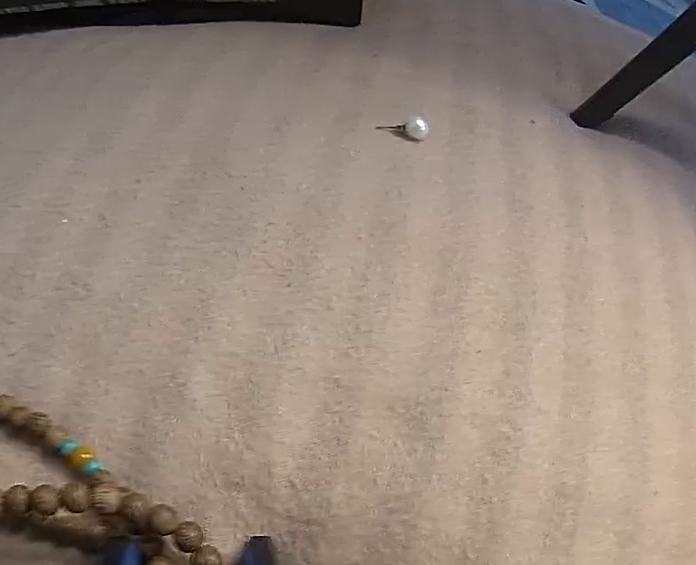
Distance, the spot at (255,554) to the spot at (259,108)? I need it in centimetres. About 15.6 centimetres
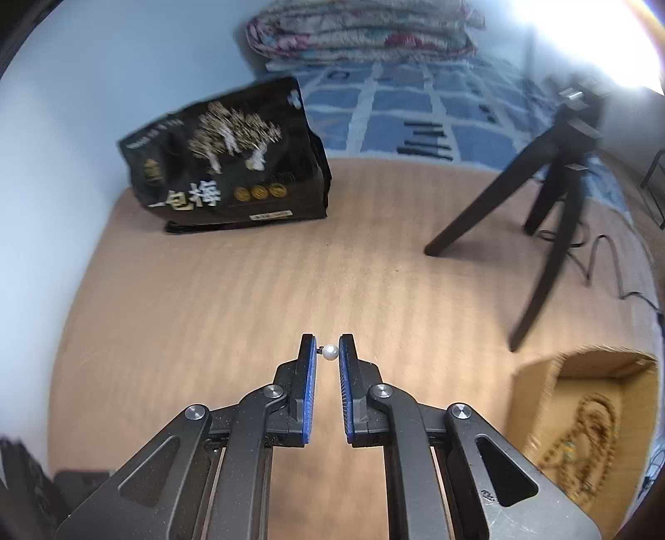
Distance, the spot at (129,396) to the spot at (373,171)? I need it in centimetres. About 39.5 centimetres
